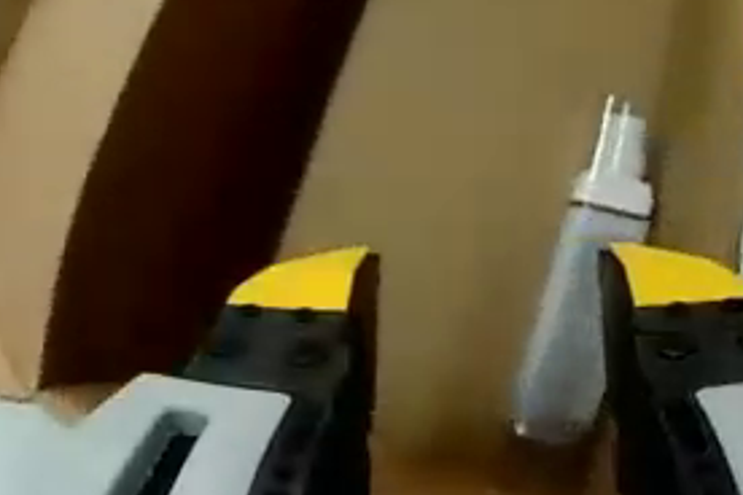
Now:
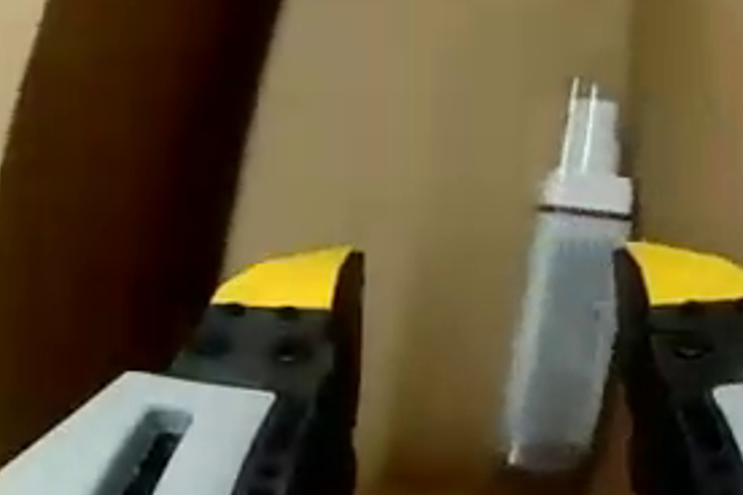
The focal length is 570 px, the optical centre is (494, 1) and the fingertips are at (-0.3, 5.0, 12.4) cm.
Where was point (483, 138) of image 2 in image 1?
[526, 142]
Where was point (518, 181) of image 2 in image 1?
[553, 179]
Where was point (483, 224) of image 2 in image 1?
[520, 214]
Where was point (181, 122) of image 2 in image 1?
[261, 113]
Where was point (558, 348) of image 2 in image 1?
[573, 329]
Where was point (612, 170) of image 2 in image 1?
[636, 176]
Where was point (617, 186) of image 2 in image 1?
[640, 190]
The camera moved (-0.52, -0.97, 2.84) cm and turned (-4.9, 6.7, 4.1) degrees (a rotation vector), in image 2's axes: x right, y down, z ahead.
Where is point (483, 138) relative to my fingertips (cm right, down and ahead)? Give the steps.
Match in image 1: (526, 142)
Lens distortion: small
Without the rotation = (526, 142) rotated by (4.9, -6.7, -4.1) degrees = (467, 91)
Disparity in y = 91 − 138 = -47 px
Pixels from centre = 91 − 1 = 90 px
Depth = (focal length × move down − pixels from centre × move ahead) ÷ disparity = (570 × (-0.97) − 90 × 2.84) ÷ (-47) = (-552.9 − 255.6) ÷ (-47) = -808.5 ÷ (-47) = 17.2 cm
Right of the camera = (x − centre x) × depth ÷ focal length = (483 − 494) × 17.2 ÷ 570 = -0.3 cm
Down from the camera = (y − centre y) × depth ÷ focal length = (138 − 1) × 17.2 ÷ 570 = 4.1 cm
Offset = (right, down, depth) − fingertips = (-0.3, 4.1, 17.2) − (-0.3, 5.0, 12.4) = (0.0, -0.9, 4.8) cm
If I closed now, would that point be between the fingertips? no
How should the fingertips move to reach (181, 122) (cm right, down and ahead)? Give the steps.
Match in image 1: (261, 113)
Lens distortion: too large to triangulate
Estimated depth ≈ 15.2 cm
Right of the camera ≈ -9.5 cm
Down from the camera ≈ 3.7 cm
Offset = (right, down, depth) − fingertips = (-9.5, 3.7, 15.2) − (-0.3, 5.0, 12.4) = (-9.2, -1.3, 2.8) cm
If I closed now, would that point be between the fingertips? no
